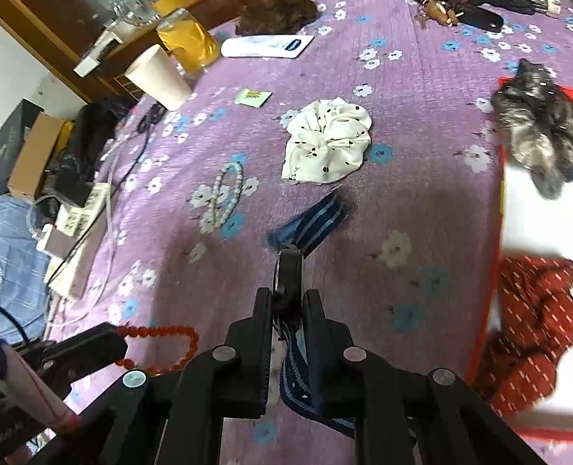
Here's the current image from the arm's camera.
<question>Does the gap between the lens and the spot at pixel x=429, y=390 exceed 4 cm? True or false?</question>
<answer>true</answer>
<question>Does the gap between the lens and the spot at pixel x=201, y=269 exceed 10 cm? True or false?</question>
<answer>true</answer>
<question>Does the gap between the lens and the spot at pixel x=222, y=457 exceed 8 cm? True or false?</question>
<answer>true</answer>
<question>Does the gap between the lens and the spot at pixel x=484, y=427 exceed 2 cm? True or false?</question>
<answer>true</answer>
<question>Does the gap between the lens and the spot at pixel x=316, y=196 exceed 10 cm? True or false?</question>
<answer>true</answer>
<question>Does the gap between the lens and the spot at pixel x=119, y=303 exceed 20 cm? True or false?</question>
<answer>true</answer>
